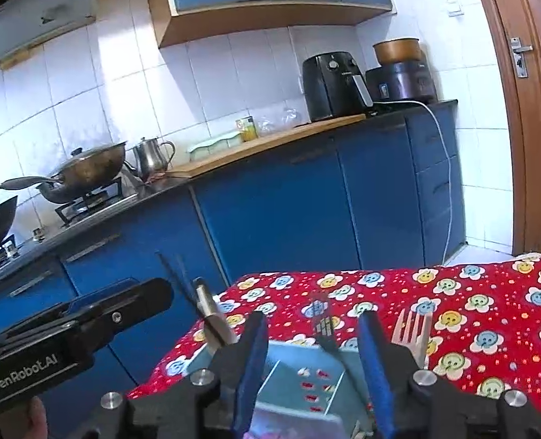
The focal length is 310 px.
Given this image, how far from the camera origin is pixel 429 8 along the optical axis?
1.099 metres

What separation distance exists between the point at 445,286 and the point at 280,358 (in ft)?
0.899

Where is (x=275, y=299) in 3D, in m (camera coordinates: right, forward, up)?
(0.007, 0.505, -0.132)

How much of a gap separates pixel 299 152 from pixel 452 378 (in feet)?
2.450

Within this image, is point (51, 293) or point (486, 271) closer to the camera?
point (486, 271)

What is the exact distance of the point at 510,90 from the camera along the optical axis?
0.950 meters

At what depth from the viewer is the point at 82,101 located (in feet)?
3.292

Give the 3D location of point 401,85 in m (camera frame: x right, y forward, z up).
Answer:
(0.559, 1.205, 0.608)

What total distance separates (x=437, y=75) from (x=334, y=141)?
2.671 ft

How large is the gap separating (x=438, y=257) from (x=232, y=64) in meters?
1.317

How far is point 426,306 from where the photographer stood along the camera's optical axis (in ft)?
1.185

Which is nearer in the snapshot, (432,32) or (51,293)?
(51,293)

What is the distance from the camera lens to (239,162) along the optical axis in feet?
2.664

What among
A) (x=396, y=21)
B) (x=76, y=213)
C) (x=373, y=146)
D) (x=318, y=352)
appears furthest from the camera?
(x=396, y=21)

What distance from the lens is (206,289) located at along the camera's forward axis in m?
0.278

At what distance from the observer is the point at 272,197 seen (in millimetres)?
873

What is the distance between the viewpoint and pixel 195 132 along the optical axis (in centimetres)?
123.7

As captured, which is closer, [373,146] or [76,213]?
[76,213]

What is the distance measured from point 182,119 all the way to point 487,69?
1.331m

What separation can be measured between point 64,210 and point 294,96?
1.108m

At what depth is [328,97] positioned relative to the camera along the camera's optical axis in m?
1.147

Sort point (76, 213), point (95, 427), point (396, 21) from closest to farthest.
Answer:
point (95, 427) → point (76, 213) → point (396, 21)

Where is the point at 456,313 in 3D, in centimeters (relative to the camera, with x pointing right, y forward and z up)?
(23.0, 32.8, -11.7)
